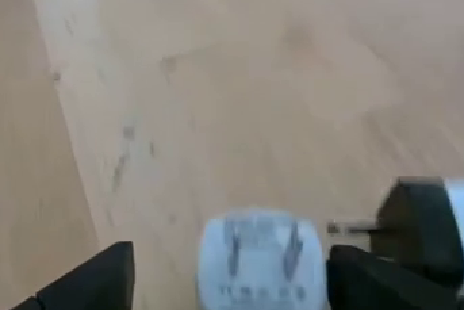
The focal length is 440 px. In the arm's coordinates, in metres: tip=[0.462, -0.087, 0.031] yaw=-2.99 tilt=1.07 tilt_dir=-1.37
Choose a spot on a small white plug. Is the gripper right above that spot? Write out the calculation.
Small white plug: at (256, 286)
Spot straight below the gripper: (228, 258)
Gap right in the image ≈ 0.005 m
Gap up in the image ≈ -0.014 m
Image right, in the arm's axes = (cos(yaw), sin(yaw)) = (cos(-2.99), sin(-2.99)) = (-0.989, -0.151)
Image up, in the arm's axes = (-sin(yaw), cos(yaw)) = (0.151, -0.989)
Move = gap right × image right + gap up × image up = 0.005 × (-0.989, -0.151) + (-0.014) × (0.151, -0.989) = (-0.007, 0.013) m
Target = tip + move = (0.462, -0.087) + (-0.007, 0.013) = (0.455, -0.074) m
Distance to move = √((-0.007)² + 0.013²) = 0.015 m
Lined up (within 0.02 m)? 0.015 < 0.02, so yes
